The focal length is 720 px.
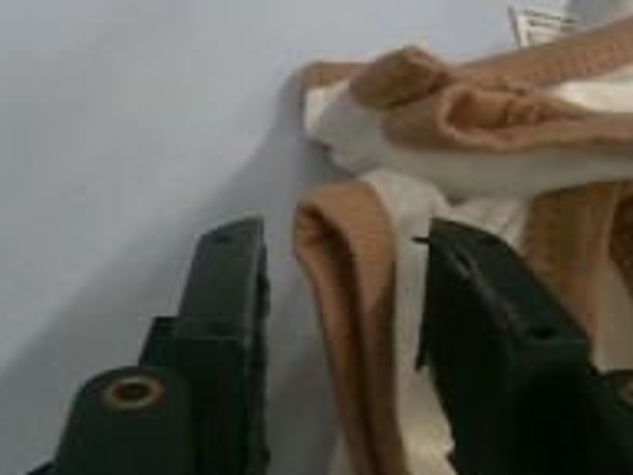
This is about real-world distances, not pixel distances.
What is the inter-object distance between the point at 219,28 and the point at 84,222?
5.5 centimetres

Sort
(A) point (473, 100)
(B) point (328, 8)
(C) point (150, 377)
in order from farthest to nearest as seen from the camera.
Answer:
(B) point (328, 8), (A) point (473, 100), (C) point (150, 377)

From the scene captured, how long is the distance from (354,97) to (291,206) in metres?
0.025

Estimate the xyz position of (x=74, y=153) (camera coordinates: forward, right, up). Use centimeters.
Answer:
(13.4, -4.6, 1.6)

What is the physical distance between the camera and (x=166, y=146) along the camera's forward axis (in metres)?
0.139

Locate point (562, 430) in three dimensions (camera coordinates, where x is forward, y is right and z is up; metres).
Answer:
(0.074, 0.025, -0.020)

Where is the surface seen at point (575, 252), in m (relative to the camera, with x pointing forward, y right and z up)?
(0.114, 0.040, -0.002)

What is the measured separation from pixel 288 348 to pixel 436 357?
0.132 ft

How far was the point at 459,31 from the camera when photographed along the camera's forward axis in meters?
0.175

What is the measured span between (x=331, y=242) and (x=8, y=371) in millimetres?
59

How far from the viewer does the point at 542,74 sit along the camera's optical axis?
5.35 inches

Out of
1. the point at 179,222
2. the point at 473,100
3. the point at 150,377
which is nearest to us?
the point at 150,377

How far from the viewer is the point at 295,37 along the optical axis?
0.525 feet

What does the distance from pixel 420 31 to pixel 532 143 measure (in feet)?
0.251

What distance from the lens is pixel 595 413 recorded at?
6.8 cm

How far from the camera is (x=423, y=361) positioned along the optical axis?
10.5 centimetres

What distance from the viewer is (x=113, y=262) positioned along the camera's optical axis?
0.127 meters

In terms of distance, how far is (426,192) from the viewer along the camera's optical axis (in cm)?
11.8

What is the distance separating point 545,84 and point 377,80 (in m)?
0.034

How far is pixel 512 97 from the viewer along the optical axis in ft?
0.363

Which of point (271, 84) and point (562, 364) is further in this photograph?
point (271, 84)

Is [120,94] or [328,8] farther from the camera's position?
[328,8]

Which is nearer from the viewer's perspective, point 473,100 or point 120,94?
point 473,100
